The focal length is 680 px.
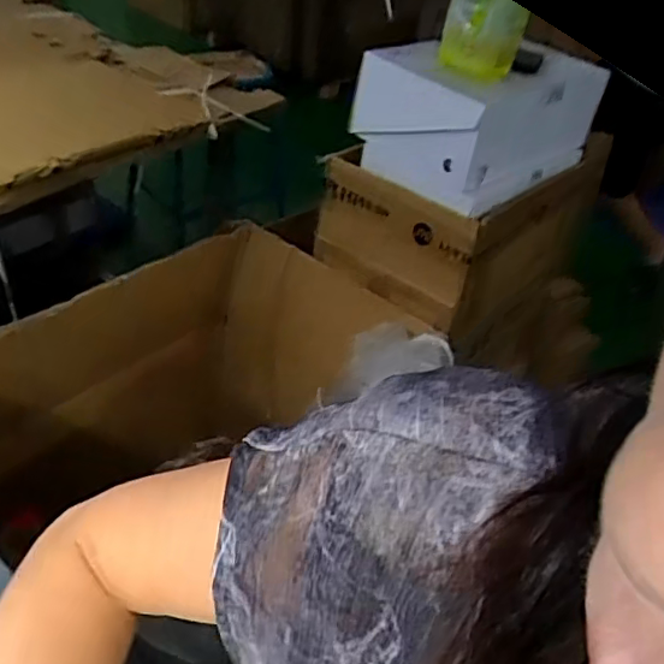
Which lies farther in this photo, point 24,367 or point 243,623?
point 24,367

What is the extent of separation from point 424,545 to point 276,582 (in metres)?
0.068

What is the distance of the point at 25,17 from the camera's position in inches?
58.44

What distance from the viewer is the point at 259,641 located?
274 millimetres

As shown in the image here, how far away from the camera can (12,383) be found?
3.435 feet

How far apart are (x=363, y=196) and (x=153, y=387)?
603mm

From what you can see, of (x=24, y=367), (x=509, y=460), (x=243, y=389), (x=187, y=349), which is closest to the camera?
(x=509, y=460)

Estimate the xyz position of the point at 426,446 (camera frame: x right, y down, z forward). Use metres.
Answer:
(0.031, 0.037, 0.221)

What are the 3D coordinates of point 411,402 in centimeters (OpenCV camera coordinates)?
(2.7, 2.4, 23.3)

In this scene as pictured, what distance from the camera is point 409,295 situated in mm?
1114

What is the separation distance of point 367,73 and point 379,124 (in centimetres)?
7.3

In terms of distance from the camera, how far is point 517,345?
1439mm

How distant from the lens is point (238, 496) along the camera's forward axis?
0.275m

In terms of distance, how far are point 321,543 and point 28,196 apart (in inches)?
35.90

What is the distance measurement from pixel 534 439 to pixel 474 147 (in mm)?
817

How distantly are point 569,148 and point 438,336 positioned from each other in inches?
15.41

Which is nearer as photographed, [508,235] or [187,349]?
[508,235]

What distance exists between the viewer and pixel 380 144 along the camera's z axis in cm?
104.3

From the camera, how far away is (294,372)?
1.539 meters

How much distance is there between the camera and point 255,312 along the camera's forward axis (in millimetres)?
1386

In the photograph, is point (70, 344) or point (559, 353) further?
point (559, 353)

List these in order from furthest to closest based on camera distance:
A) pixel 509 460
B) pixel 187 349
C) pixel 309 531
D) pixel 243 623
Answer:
pixel 187 349
pixel 243 623
pixel 309 531
pixel 509 460

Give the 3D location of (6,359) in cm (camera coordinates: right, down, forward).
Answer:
(-47.9, 4.0, 100.6)
